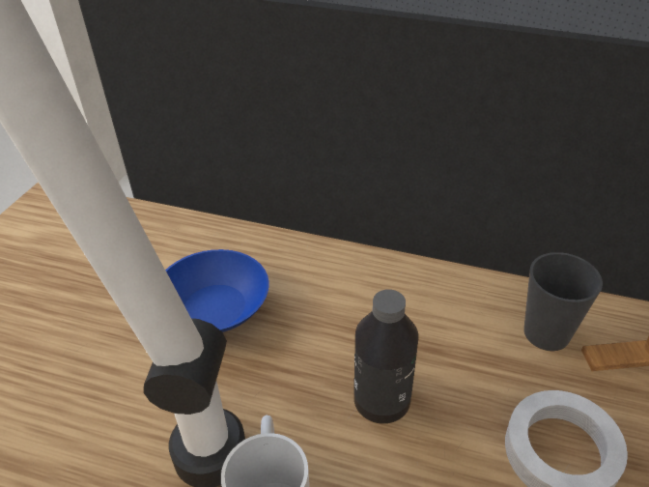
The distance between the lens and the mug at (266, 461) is 55.6cm.
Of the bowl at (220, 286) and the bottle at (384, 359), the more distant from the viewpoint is the bowl.
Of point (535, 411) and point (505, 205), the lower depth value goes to point (535, 411).
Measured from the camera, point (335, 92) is 94.4cm away.
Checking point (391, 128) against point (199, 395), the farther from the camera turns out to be point (391, 128).
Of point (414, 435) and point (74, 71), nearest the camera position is point (414, 435).
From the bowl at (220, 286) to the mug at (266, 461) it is 27.8cm.
